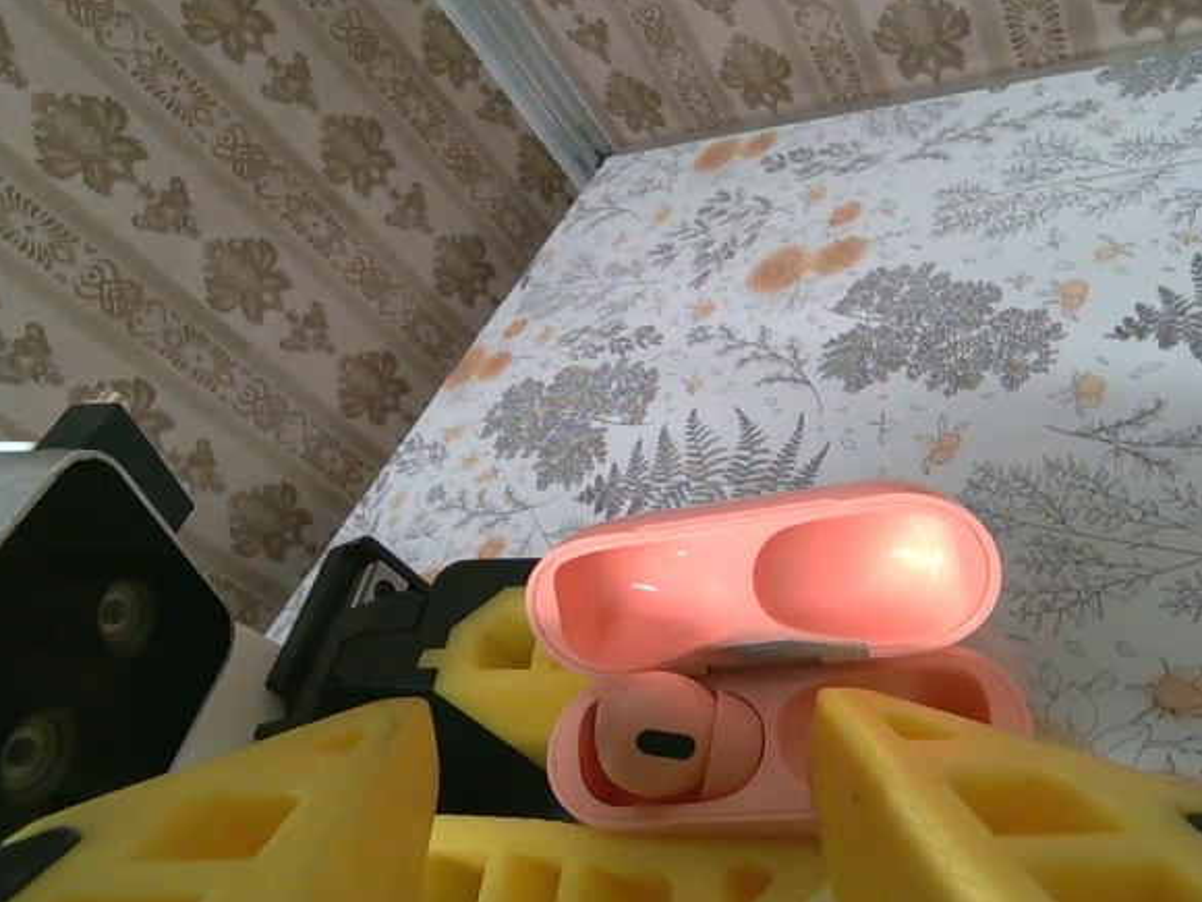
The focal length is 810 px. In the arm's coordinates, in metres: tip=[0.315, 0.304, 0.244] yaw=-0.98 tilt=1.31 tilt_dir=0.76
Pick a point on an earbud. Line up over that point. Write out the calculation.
Earbud: at (674, 741)
Going straight down, the gripper lands at: (657, 754)
Offset right in the image ≈ 0.002 m
Offset up in the image ≈ 0.001 m
Image right, in the arm's axes = (cos(yaw), sin(yaw)) = (cos(-0.98), sin(-0.98)) = (0.557, -0.830)
Image up, in the arm's axes = (-sin(yaw), cos(yaw)) = (0.830, 0.557)
Move = offset right × image right + offset up × image up = 0.002 × (0.557, -0.830) + 0.001 × (0.830, 0.557) = (0.002, -0.001) m
Target = tip + move = (0.315, 0.304) + (0.002, -0.001) = (0.317, 0.303) m
Distance to move = √(0.002² + (-0.001)²) = 0.002 m
Lined up before the move (within 0.02 m)? 0.002 < 0.02, so yes
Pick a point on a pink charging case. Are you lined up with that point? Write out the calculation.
Pink charging case: at (852, 571)
Going straight down, the gripper lands at: (657, 754)
Offset right in the image ≈ 0.028 m
Offset up in the image ≈ 0.017 m
Image right, in the arm's axes = (cos(yaw), sin(yaw)) = (cos(-0.98), sin(-0.98)) = (0.557, -0.830)
Image up, in the arm's axes = (-sin(yaw), cos(yaw)) = (0.830, 0.557)
Move = offset right × image right + offset up × image up = 0.028 × (0.557, -0.830) + 0.017 × (0.830, 0.557) = (0.030, -0.014) m
Target = tip + move = (0.315, 0.304) + (0.030, -0.014) = (0.345, 0.290) m
Distance to move = √(0.030² + (-0.014)²) = 0.033 m
Lined up (within 0.02 m)? 0.033 ≥ 0.02, so no
